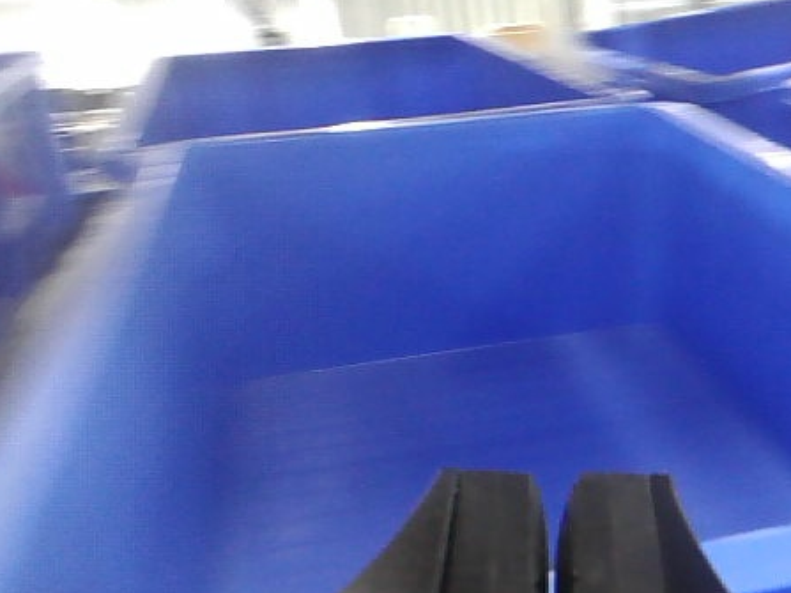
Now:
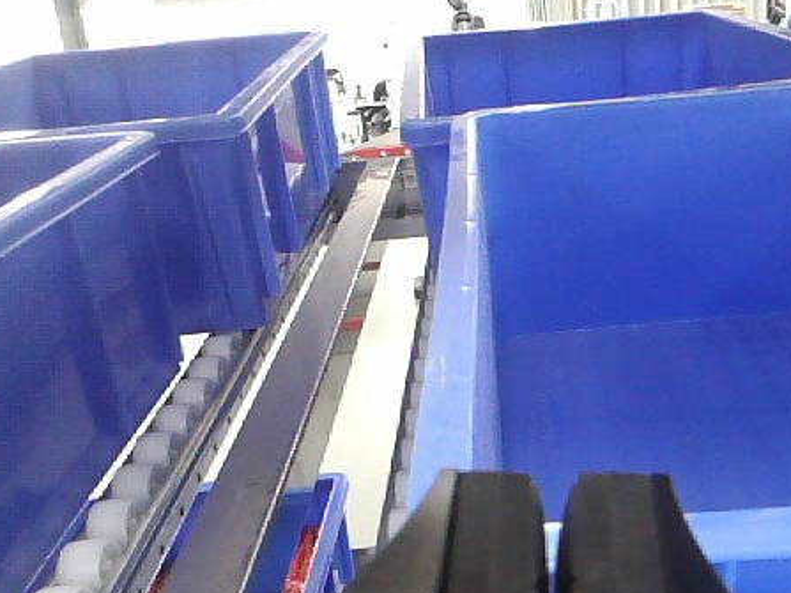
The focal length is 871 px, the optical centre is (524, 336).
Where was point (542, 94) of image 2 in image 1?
[293, 120]
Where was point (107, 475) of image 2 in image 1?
out of view
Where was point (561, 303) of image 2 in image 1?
[299, 344]
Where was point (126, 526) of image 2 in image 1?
out of view
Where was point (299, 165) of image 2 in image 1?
[17, 200]
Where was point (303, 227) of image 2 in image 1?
[23, 269]
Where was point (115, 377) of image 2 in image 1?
out of view
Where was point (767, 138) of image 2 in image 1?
[496, 166]
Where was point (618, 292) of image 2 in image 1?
[360, 329]
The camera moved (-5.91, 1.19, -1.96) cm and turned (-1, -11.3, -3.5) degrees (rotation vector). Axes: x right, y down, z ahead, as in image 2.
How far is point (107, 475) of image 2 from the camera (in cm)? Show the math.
Match in image 1: out of view, so can't triangulate
Estimated depth ≈ 52.9 cm
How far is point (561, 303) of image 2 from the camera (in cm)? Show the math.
Match in image 1: (299, 344)
Lens distortion: small
Corrected for the turn = (299, 344) rotated by (1, 11.3, 3.5) degrees = (476, 321)
Parallax in x = 476 - 561 = -85 px
Pixels from centre = 476 - 524 = -48 px
Depth = (focal length · move right - pixels from centre · move ahead) / parallax = (871 · (-5.91) - (-48) · (-1.96)) / (-85) = (-5147.61 - 94.08) / (-85) = -5241.69 / (-85) = 61.7 cm
